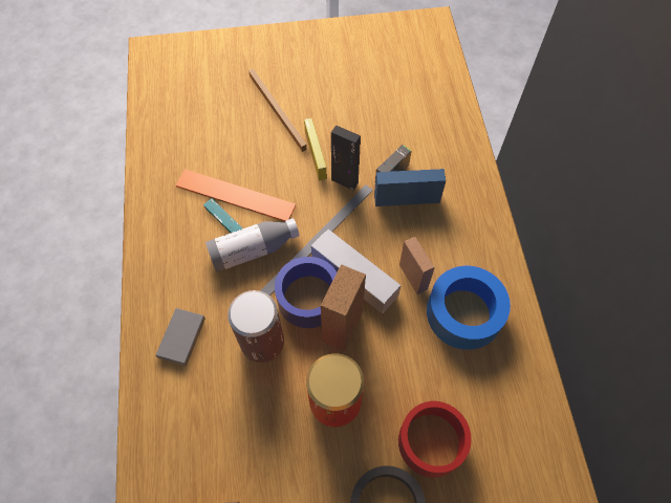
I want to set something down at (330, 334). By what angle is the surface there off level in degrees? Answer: 90 deg.
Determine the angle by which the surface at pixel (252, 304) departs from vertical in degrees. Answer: 90 deg.
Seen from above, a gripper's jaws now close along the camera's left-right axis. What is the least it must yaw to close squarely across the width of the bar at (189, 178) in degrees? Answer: 69 deg.
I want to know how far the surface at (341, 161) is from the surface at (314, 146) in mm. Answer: 79 millimeters.
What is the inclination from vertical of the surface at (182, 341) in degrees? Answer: 90 deg.
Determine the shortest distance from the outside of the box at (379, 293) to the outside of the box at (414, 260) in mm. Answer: 26 millimeters.
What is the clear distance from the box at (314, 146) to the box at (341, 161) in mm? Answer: 8 millimeters.
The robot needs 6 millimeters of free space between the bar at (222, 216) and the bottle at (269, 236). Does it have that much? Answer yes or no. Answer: Yes.
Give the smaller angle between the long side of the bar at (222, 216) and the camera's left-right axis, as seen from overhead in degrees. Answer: 46 deg.
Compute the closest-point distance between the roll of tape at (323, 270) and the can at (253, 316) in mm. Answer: 16 millimeters.
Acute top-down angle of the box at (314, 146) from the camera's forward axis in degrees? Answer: 14 deg.
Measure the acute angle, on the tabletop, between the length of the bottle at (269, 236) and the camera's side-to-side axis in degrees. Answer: 22 deg.
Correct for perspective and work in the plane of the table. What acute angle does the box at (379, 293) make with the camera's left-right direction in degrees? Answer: 41 deg.
